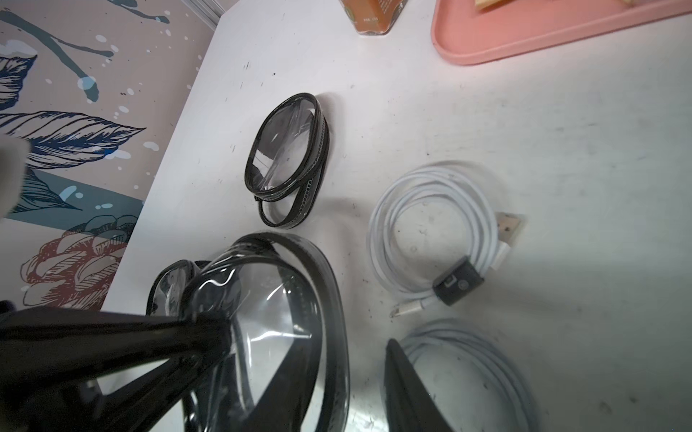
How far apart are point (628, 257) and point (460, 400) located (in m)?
0.092

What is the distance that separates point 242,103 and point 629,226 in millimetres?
408

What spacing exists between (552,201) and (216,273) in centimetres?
17.2

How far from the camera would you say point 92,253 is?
46.8 centimetres

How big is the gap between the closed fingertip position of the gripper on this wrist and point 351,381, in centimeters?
6.9

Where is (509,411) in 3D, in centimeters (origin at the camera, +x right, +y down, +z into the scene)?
(7.2, 8.1, 10.5)

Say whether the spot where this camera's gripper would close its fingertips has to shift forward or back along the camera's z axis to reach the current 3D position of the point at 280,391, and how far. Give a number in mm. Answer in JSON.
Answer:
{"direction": "back", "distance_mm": 27}

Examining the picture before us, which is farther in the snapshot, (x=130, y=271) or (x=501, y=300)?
(x=130, y=271)

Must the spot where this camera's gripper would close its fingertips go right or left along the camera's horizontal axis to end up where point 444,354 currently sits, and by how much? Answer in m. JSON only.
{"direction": "right", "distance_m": 0.051}

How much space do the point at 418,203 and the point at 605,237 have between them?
0.280 ft

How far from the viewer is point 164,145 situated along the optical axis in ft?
1.813

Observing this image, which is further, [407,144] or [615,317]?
[407,144]

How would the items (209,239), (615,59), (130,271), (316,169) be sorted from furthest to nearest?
(130,271)
(209,239)
(316,169)
(615,59)

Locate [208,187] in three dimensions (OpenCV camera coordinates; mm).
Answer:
(-189, -34, 339)

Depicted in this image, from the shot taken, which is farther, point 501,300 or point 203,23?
point 203,23

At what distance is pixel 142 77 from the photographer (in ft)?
1.693

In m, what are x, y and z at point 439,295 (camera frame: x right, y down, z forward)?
(0.049, 0.038, 0.123)

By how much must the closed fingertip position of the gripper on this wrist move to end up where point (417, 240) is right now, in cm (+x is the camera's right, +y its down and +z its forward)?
(4.6, -3.5, 5.7)

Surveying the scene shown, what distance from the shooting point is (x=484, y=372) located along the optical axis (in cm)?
11.4

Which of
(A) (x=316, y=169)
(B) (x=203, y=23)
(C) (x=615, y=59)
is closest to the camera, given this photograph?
(C) (x=615, y=59)

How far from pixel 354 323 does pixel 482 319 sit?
0.075 meters

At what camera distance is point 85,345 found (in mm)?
94

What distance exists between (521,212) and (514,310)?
0.151ft

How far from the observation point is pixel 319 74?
268mm

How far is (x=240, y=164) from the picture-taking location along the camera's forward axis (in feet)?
1.009

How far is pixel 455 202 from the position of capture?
14.6 cm

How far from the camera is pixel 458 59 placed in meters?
0.164
